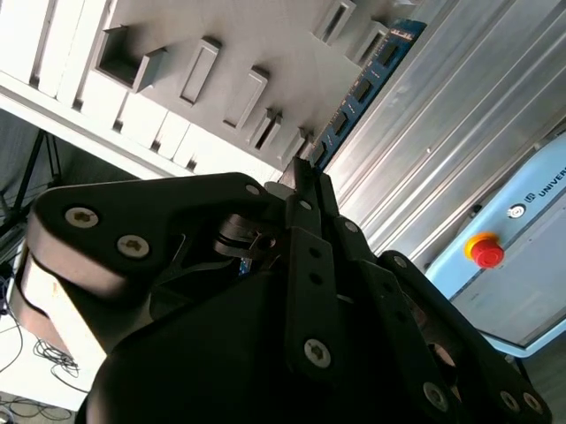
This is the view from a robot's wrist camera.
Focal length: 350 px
Input: Does a 0.06 m opening suffice to grasp the red button at [488, 253] across its width? Answer in JSON.
Output: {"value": true}
Input: What distance separates the red button at [488, 253] from the camera in meters? Roughly is fine. Answer in JSON.
Output: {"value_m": 0.35}
